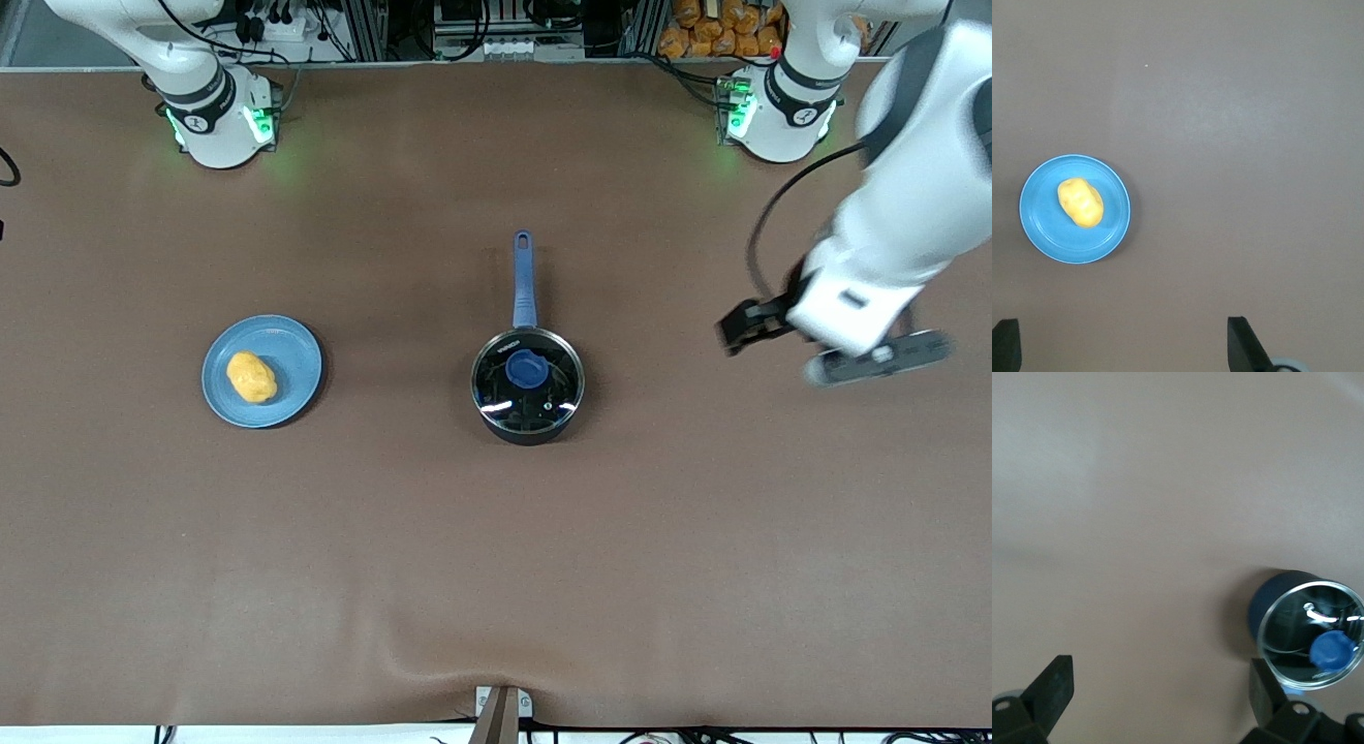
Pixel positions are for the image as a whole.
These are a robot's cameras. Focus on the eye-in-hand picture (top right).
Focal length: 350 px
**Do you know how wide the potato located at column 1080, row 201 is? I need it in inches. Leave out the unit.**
2.6

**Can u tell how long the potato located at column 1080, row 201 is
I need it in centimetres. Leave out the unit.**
9.3

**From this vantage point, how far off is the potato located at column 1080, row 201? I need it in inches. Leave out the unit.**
23.5

